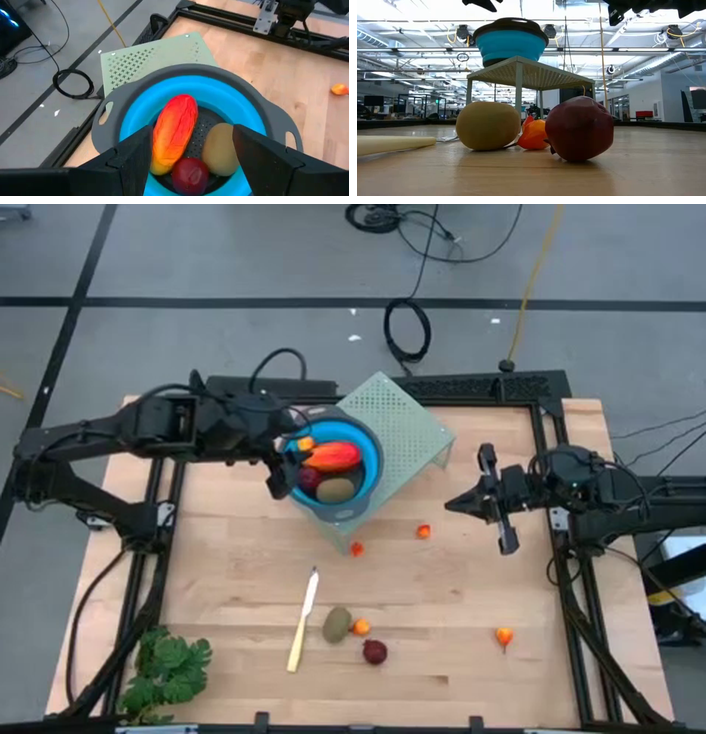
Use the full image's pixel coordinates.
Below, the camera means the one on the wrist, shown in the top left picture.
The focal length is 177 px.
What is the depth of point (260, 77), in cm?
52.5
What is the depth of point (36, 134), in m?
1.351
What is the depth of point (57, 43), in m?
1.892
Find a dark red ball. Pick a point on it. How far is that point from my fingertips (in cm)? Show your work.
Where the fingertips would meet: pixel (192, 130), depth ≈ 11.0 cm
Dark red ball: pixel (189, 173), depth ≈ 21.1 cm
Forward = object depth − fingertip depth = 21.1 − 11.0 = 10.1 cm
Right of the fingertips ≈ 0.7 cm
Down from the fingertips ≈ 7.0 cm
Total distance = √(forward² + right² + down²) = √(10.1² + 0.7² + 7.0²) = 12.3 cm
